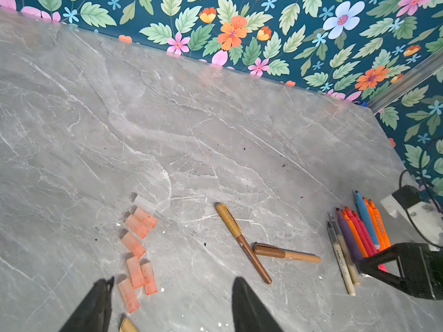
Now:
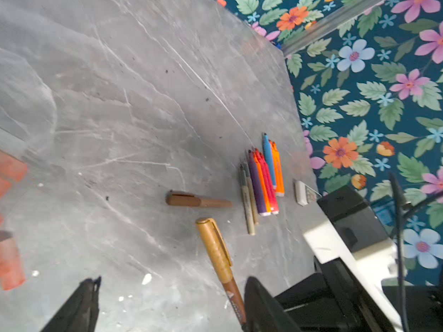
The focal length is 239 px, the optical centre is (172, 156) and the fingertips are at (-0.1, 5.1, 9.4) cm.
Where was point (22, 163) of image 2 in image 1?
[154, 218]
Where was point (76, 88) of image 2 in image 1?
[182, 170]
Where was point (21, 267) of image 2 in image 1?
[155, 282]
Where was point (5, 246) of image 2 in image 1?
[147, 267]
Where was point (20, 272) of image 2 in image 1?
[154, 285]
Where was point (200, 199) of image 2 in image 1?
[284, 252]
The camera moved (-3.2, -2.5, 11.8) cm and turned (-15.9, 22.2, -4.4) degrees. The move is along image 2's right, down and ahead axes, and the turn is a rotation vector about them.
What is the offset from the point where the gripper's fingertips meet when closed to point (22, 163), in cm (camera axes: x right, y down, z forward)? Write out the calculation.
Same point in image 1: (154, 218)
Lens distortion: small
Corrected for the turn = (154, 218) rotated by (15.9, -22.2, 4.4) degrees = (52, 147)
Parallax in x = 52 - 22 = 30 px
Pixels from centre = 52 - 172 = -120 px
Depth = (focal length · move right - pixels from centre · move ahead) / parallax = (239 · (-3.2) - (-120) · 11.8) / 30 = (-764.8 - (-1416)) / 30 = 651.2 / 30 = 21.7 cm
Right of the camera = (x - centre x) · depth / focal length = (22 - 172) · 21.7 / 239 = -13.6 cm
Down from the camera = (y - centre y) · depth / focal length = (163 - 156) · 21.7 / 239 = 0.6 cm
From the fingertips = (right, down, depth) - fingertips = (-13.6, 0.6, 21.7) - (-0.1, 5.1, 9.4) = (-13.5, -4.5, 12.3) cm
If I closed now, would that point be between the fingertips? no
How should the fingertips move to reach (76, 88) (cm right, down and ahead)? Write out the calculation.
Same point in image 1: (182, 170)
Lens distortion: small, but non-square pixels can throw off triangulation
Depth by eye ≈ 28.0 cm
Right of the camera ≈ -11.2 cm
Down from the camera ≈ -7.4 cm
From the fingertips = (right, down, depth) - fingertips = (-11.2, -7.4, 28.0) - (-0.1, 5.1, 9.4) = (-11.1, -12.5, 18.6) cm
If I closed now, would that point be between the fingertips? no
